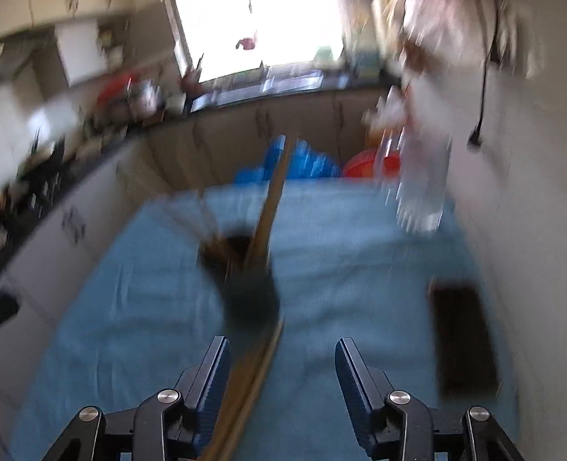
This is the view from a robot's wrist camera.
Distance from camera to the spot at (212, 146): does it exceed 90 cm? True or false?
true
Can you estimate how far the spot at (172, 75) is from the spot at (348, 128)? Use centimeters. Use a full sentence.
The estimated distance from the spot at (172, 75) to the spot at (348, 128) is 137 cm.
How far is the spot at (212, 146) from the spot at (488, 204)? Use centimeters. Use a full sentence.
The vector from the spot at (212, 146) to the spot at (488, 204) has a length of 139 cm.
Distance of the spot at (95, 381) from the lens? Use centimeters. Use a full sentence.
From the lens, the spot at (95, 381) is about 29 cm away.
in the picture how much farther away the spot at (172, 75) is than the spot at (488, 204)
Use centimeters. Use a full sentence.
The front-to-back separation from the spot at (488, 204) back to the spot at (172, 75) is 123 cm.
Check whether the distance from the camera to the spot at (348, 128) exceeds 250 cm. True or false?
false
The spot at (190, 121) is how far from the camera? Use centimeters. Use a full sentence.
The spot at (190, 121) appears at a camera distance of 143 cm.
